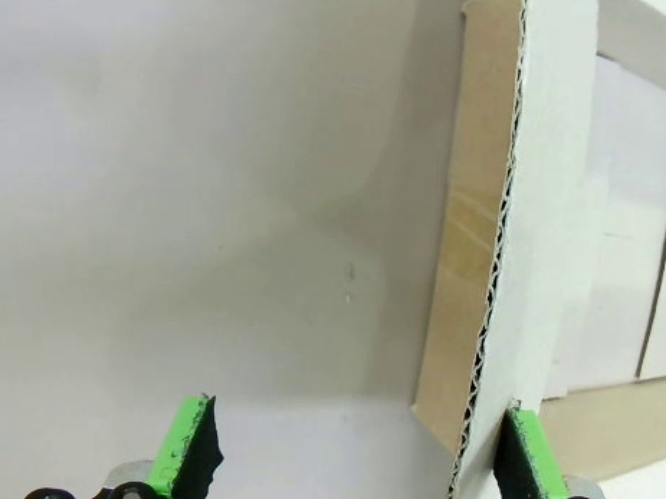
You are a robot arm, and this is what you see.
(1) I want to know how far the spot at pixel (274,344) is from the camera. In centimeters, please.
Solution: Approximately 28.2 cm.
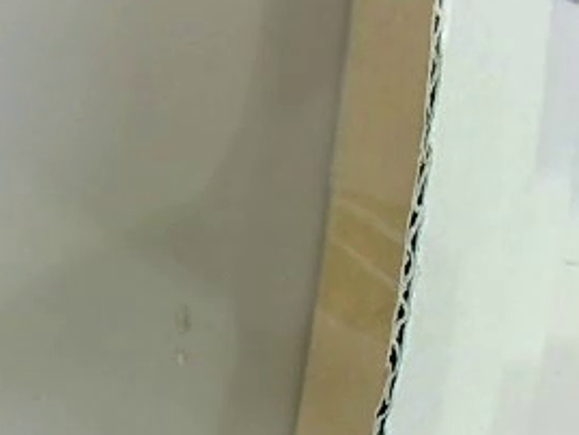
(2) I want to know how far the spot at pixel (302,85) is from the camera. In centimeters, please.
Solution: Approximately 29.7 cm.
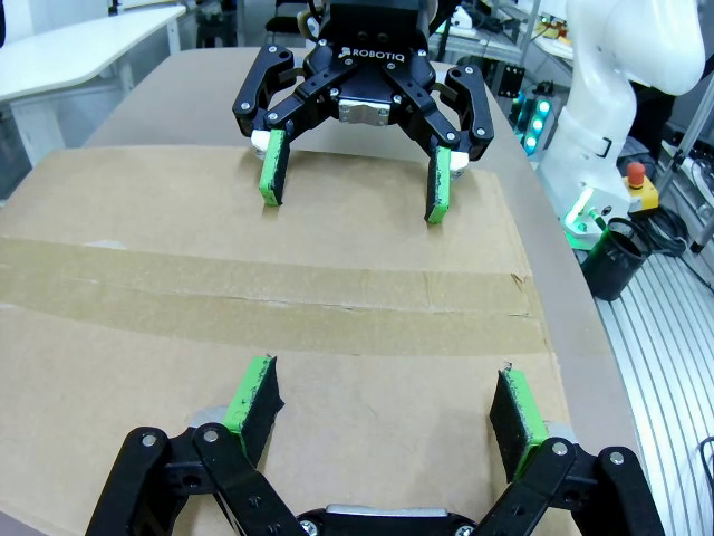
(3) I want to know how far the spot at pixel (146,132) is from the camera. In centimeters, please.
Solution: Approximately 46.2 cm.
